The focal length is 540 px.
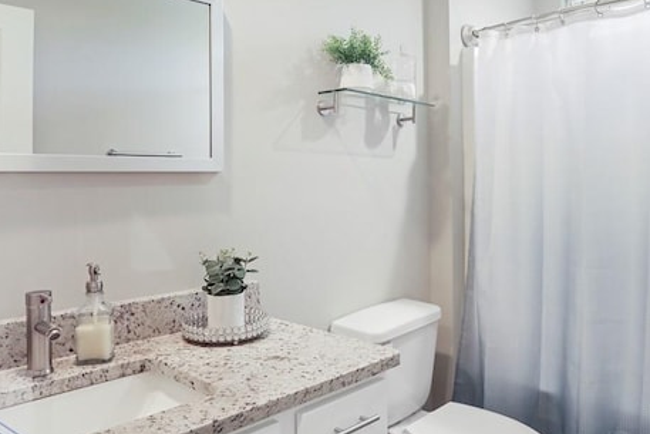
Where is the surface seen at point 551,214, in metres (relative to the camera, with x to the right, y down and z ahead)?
(0.84, -0.01, 1.96)

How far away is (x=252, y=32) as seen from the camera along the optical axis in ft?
5.28

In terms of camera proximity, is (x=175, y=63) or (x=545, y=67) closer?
(x=175, y=63)

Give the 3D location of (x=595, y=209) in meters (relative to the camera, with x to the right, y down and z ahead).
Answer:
(0.96, -0.03, 1.86)

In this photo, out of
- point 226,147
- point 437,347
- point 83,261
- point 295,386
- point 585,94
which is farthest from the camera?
point 437,347

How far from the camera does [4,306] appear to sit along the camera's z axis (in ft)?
3.97

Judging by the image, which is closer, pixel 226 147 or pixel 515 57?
pixel 226 147

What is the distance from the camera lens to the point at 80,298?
1.31 m

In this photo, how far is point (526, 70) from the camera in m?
2.03

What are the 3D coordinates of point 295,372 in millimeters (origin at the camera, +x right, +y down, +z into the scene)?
(-61, 324, 1151)

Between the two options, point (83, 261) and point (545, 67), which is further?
point (545, 67)

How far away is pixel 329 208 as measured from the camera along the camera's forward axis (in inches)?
73.9

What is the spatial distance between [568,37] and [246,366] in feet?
5.33

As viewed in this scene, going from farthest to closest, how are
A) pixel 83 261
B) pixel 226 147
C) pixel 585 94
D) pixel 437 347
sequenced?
1. pixel 437 347
2. pixel 585 94
3. pixel 226 147
4. pixel 83 261

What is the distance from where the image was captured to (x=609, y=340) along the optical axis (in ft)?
6.06

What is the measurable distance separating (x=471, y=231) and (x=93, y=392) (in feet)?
5.06

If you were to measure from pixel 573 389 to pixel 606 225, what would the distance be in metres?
0.61

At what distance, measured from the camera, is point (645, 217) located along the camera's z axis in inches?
69.3

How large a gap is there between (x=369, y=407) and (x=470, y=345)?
112 centimetres

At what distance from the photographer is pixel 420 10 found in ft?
7.29

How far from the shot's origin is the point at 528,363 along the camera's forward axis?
2061 mm

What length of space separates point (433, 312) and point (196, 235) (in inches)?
37.2

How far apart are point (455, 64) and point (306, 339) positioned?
1.40 metres
